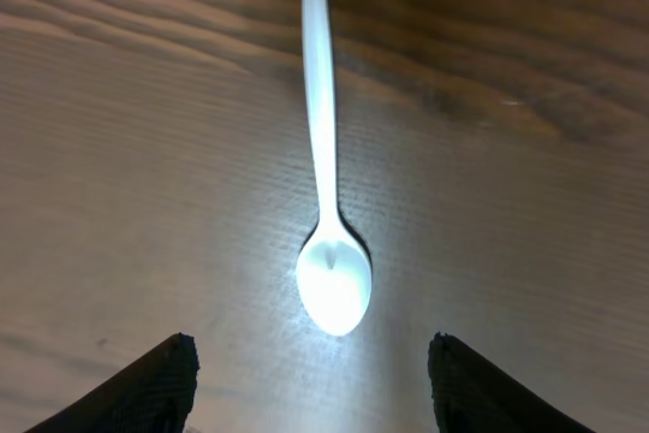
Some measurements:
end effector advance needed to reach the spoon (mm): 93
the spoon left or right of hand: right
